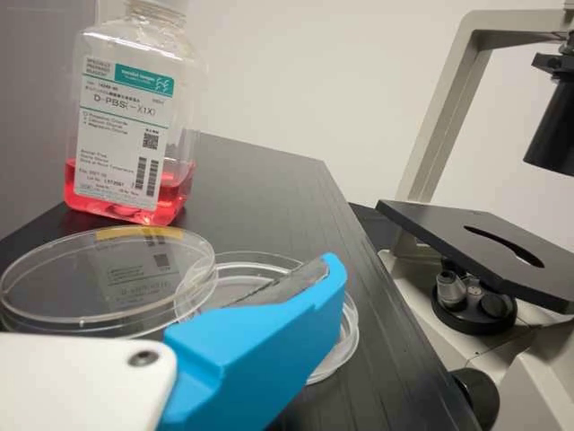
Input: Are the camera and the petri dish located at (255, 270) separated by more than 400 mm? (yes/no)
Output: No.
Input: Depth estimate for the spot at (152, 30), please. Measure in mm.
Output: 252
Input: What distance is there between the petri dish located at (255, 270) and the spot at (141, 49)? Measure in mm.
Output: 154
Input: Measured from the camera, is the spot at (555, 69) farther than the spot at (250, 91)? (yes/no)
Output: No.
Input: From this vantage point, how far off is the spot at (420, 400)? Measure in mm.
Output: 179
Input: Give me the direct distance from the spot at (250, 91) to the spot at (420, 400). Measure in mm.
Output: 995
